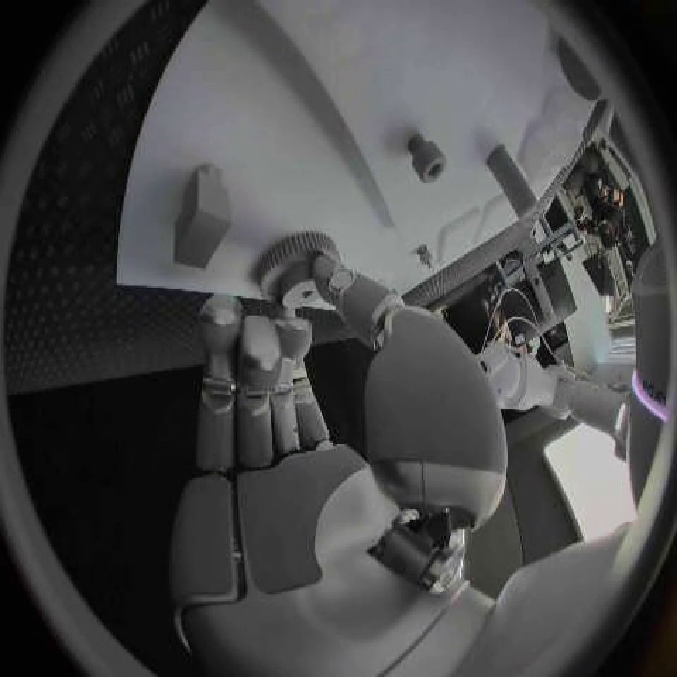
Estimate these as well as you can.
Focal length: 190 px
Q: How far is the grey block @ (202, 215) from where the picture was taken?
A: About 4.2cm
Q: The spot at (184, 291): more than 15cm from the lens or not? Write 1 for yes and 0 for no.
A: 0
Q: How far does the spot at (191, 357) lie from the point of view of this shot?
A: About 18.5cm
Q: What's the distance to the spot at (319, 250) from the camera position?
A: About 11.7cm
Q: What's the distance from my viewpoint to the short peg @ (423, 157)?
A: About 5.7cm
